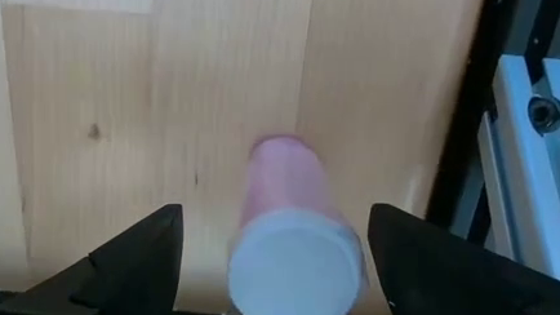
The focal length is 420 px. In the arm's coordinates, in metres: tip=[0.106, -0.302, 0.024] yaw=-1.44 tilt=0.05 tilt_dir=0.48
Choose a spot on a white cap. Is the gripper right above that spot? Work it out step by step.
White cap: at (290, 238)
Spot straight below the gripper: (274, 225)
Error right in the image ≈ 0.001 m
Error up in the image ≈ 0.011 m (as if seen from straight overhead; perspective puts the point's pixel below the landing spot)
Image right, in the arm's axes = (cos(yaw), sin(yaw)) = (cos(-1.44), sin(-1.44)) = (0.130, -0.991)
Image up, in the arm's axes = (-sin(yaw), cos(yaw)) = (0.991, 0.130)
Move = error right * image right + error up * image up = 0.001 * (0.130, -0.991) + 0.011 * (0.991, 0.130) = (0.011, 0.000) m
Goal = tip + move = (0.106, -0.302) + (0.011, 0.000) = (0.117, -0.302) m
Length of the move = sqrt(0.011^2 + 0.000^2) = 0.011 m
Lined up (within 0.02 m)? 0.011 < 0.02, so yes
